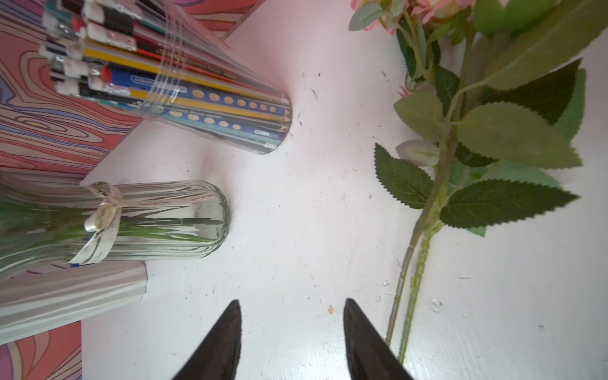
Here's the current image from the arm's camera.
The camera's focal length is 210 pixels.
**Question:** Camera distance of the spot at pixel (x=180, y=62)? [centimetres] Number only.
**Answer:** 15.0

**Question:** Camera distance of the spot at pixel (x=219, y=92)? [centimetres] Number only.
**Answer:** 18.2

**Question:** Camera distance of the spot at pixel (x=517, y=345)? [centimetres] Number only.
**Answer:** 14.8

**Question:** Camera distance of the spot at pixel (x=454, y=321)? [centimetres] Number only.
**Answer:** 16.7

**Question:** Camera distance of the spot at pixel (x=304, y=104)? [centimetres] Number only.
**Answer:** 25.4

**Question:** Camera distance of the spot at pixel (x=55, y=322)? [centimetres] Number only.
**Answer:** 31.0

